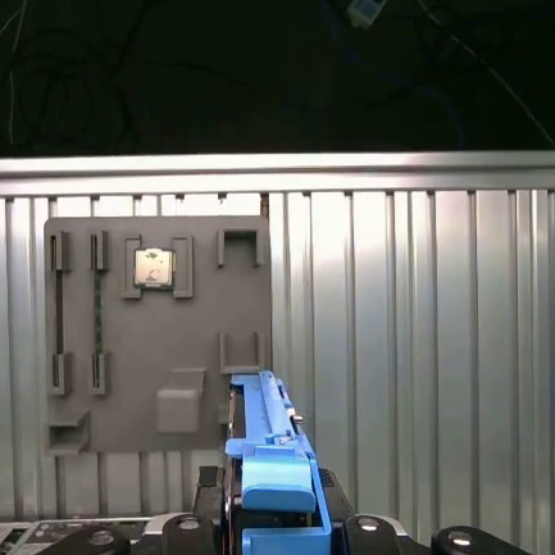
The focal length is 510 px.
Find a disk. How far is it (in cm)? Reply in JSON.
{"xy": [263, 422], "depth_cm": 18.1}
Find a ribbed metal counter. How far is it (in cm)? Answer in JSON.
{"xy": [469, 365], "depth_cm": 48.4}
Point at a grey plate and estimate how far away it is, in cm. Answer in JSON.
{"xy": [155, 332], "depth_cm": 46.7}
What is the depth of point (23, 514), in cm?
47.5
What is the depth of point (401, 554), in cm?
10.3
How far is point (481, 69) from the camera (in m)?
1.32
